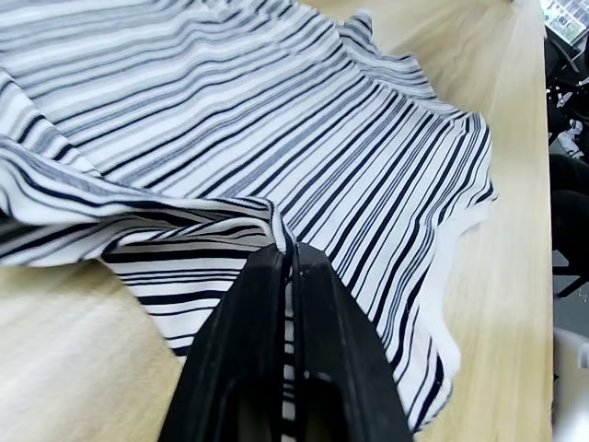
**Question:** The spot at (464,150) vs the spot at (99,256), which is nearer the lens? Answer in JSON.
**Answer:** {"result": "spot at (99,256)"}

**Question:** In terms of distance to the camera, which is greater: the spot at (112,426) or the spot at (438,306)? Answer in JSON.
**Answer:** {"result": "spot at (438,306)"}

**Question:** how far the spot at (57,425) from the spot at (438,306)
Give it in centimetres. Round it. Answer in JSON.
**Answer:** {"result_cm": 17}

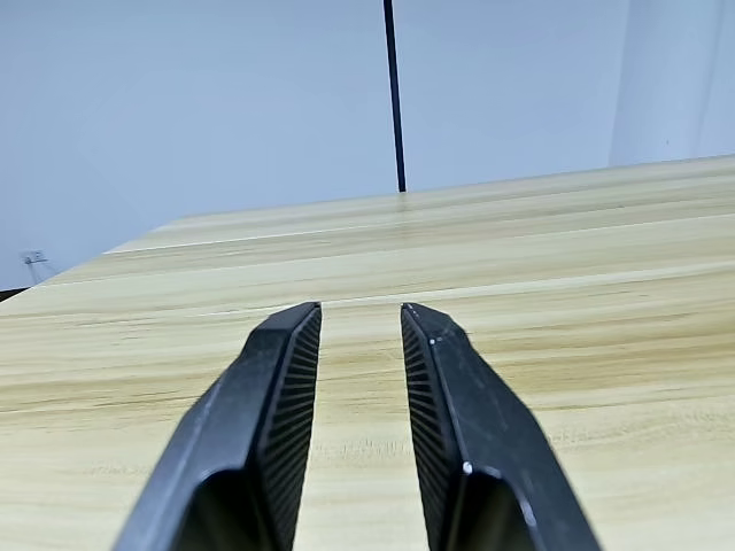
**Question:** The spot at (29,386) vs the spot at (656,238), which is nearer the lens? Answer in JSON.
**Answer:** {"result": "spot at (29,386)"}

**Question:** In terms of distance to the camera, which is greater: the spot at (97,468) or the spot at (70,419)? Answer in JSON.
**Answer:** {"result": "spot at (70,419)"}

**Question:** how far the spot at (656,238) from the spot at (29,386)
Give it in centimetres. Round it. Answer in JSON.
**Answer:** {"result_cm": 52}

